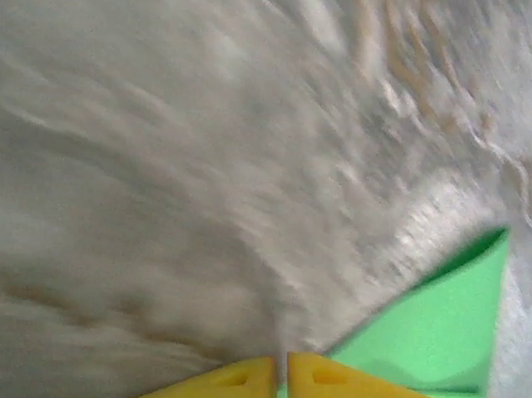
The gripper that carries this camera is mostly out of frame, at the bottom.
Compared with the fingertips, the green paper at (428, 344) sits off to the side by four centimetres to the right.
